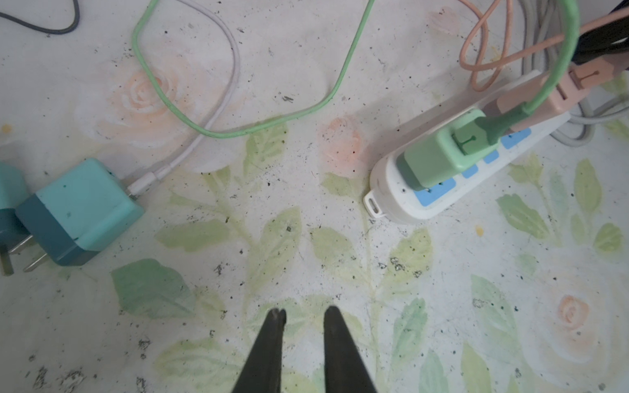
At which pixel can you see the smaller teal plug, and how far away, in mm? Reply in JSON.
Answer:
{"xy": [80, 212], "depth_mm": 149}

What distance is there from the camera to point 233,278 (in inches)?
7.33

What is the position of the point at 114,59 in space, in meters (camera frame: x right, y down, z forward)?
(-0.149, -0.095, 0.192)

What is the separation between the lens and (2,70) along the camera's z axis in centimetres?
17.4

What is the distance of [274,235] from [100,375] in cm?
12.0

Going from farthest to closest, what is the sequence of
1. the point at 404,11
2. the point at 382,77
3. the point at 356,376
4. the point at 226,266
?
the point at 404,11 → the point at 382,77 → the point at 226,266 → the point at 356,376

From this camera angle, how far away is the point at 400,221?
20.9 cm

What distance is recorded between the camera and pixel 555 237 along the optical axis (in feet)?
0.824

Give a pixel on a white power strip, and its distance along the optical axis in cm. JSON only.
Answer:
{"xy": [390, 196], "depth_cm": 19.6}

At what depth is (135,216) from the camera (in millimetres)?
171

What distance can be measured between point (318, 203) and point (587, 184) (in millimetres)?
263

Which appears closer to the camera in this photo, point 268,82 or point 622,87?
point 268,82

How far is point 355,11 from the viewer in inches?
9.81

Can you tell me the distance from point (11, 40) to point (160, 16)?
0.100 m

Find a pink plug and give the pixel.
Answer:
(560, 98)

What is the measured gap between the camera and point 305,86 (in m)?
0.223

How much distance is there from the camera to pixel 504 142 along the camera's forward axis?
215 mm

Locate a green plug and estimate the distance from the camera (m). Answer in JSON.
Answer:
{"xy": [439, 152], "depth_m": 0.163}

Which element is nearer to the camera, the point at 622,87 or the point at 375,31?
the point at 375,31

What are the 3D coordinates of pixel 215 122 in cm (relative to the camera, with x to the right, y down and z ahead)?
(-7.5, -5.2, 20.1)

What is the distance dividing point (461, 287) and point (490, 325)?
33mm
